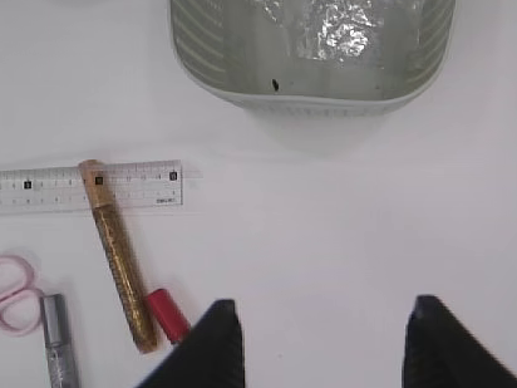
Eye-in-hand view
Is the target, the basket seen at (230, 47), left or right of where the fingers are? Left, as far as I can tell.
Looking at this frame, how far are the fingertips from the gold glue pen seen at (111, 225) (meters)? 0.308 m, roughly.
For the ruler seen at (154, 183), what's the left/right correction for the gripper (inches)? It comes to 4.2 in to the left.
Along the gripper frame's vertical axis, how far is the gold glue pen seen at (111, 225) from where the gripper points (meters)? It's 0.114 m down.
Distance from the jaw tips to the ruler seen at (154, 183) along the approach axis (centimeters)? 27.9 cm.
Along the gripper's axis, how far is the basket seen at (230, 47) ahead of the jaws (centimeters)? 31.8 cm along the approach axis.
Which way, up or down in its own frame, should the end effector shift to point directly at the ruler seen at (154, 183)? Move the gripper down.
